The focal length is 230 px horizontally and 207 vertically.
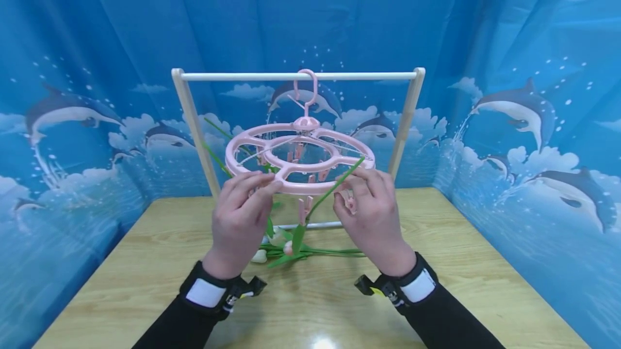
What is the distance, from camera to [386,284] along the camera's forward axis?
0.340m

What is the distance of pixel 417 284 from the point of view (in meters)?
0.323

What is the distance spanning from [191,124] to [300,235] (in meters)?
0.311

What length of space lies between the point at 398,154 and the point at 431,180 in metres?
0.405

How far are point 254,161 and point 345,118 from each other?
0.278 meters

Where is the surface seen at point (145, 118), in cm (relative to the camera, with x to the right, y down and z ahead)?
(-42.1, -15.7, 58.5)

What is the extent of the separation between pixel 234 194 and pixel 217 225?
0.051 meters

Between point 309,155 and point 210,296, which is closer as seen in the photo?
point 210,296

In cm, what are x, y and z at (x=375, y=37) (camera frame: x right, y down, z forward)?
(14.0, -33.4, 50.5)

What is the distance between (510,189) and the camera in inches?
21.59

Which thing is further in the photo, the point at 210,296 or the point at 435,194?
the point at 435,194

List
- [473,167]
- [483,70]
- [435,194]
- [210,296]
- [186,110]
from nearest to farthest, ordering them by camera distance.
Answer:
1. [210,296]
2. [186,110]
3. [483,70]
4. [473,167]
5. [435,194]

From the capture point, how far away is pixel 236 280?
0.354 metres

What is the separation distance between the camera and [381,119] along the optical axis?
633mm

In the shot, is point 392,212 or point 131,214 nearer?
point 392,212

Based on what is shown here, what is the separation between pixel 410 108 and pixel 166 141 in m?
0.616

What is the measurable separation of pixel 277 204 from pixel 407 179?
0.473 metres

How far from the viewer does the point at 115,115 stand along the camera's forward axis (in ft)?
1.902

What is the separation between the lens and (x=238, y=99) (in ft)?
1.909

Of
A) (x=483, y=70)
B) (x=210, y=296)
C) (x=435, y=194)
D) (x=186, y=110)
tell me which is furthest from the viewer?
(x=435, y=194)

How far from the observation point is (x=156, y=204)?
0.744 metres

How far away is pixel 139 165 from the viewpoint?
680 millimetres

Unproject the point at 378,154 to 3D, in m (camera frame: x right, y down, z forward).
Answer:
(0.210, -0.069, 0.721)
